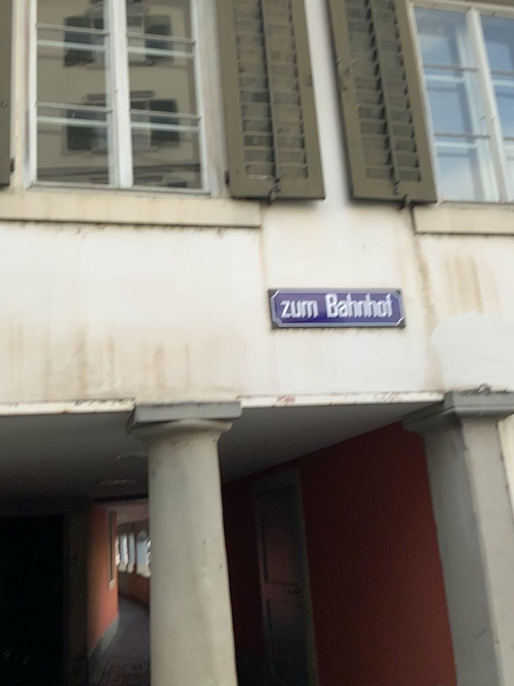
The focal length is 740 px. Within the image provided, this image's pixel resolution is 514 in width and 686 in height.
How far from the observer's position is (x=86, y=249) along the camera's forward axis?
12.0ft

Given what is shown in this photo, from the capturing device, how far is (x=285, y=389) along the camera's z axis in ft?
12.1

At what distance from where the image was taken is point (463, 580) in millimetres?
3965

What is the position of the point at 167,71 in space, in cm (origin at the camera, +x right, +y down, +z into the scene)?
(-50, -150, 408)

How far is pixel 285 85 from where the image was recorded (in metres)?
4.11

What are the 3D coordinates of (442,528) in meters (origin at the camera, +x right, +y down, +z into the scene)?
(1.01, 1.01, 4.09)

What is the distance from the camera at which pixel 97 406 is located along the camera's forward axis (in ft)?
11.3

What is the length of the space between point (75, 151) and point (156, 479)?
67.7 inches

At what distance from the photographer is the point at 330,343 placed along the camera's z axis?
3830mm

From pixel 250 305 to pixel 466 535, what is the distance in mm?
1660

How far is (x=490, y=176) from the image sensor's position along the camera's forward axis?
14.8 ft

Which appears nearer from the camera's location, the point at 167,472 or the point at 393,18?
the point at 167,472

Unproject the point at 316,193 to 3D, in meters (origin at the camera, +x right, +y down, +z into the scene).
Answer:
(0.32, -0.81, 4.02)

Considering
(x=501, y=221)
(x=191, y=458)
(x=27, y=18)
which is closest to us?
(x=191, y=458)

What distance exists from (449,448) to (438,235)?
118cm

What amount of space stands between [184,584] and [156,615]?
19 cm

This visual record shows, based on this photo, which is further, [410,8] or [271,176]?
[410,8]

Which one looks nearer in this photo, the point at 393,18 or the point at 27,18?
the point at 27,18

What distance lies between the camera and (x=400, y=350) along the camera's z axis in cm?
393

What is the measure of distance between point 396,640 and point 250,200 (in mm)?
2911

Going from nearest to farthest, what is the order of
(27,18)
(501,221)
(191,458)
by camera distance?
(191,458)
(27,18)
(501,221)

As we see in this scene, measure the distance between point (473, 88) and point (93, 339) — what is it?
115 inches

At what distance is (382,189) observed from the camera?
4126 mm
